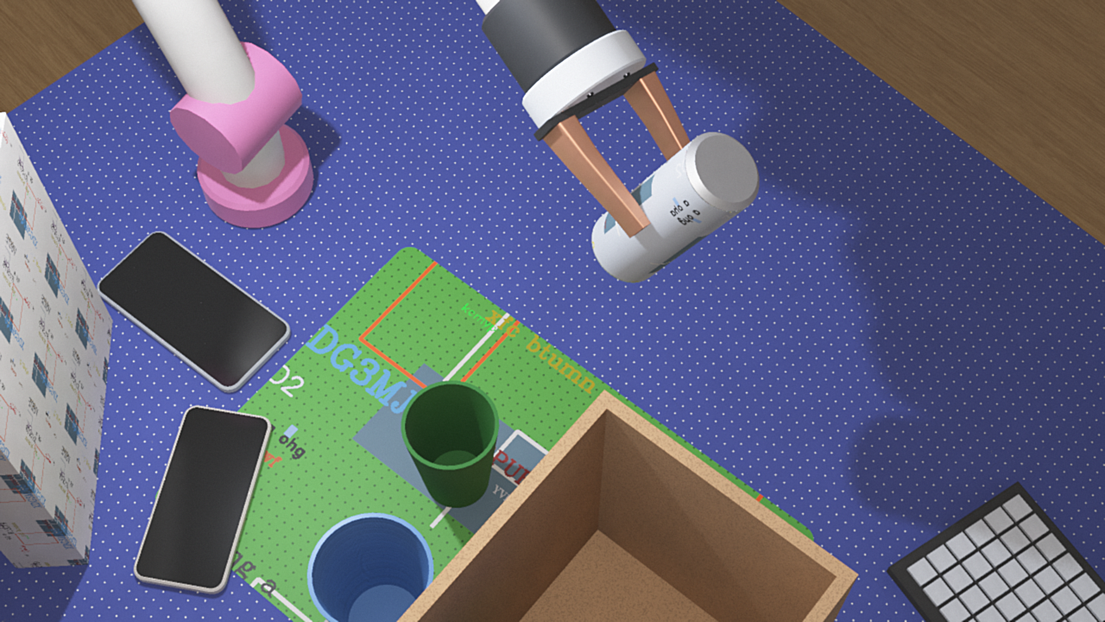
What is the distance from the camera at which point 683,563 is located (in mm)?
1112

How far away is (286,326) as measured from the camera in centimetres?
127.0

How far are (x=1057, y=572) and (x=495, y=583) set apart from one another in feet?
1.45

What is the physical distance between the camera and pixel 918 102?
2561mm

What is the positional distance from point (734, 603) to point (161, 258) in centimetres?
56.7

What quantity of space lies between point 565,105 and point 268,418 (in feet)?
1.39

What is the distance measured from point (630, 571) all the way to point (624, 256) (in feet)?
0.94

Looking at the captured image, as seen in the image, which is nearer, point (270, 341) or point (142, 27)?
point (270, 341)

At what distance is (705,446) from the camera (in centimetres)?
122.6

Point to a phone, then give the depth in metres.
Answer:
(203,500), 1.193 metres

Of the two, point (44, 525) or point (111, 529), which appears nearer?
point (44, 525)

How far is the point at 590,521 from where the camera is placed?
1149 millimetres

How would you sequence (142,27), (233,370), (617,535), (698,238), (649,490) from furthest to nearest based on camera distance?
(142,27) > (233,370) > (617,535) > (649,490) > (698,238)

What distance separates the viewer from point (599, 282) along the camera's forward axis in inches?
51.19

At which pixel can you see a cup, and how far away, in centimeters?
[451,439], 120.5 centimeters

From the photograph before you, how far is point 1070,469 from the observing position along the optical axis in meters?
1.22

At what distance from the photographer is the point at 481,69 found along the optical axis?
1412mm

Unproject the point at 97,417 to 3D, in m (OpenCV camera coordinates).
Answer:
(-0.363, 0.085, 1.222)

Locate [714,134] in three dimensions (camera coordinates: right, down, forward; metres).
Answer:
(0.100, -0.109, 0.943)
